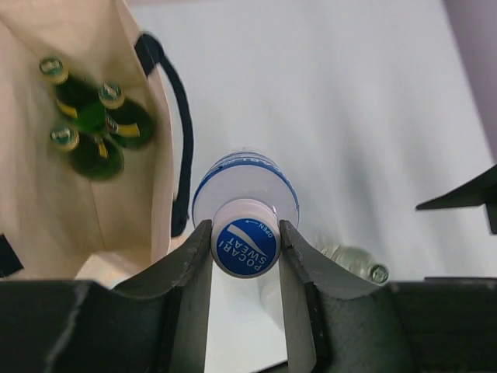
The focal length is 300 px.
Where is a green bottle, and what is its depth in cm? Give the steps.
Location: (130, 124)
Endpoints: (108, 130), (136, 103)
Apparent size = √((136 − 108)² + (130 − 103)²) = 39 px
Real size ≈ 5.7 cm
Distance from the camera = focal length × real size ÷ apparent size = 300 × 5.7 ÷ 39 = 43.8 cm
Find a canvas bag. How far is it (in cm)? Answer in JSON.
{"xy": [59, 217], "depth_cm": 40.2}
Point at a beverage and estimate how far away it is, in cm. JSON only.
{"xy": [94, 157], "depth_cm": 40.8}
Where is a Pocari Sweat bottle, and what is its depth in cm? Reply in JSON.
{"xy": [251, 237], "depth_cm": 13.1}
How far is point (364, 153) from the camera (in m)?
0.62
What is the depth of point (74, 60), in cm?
39.1
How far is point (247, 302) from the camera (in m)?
0.54
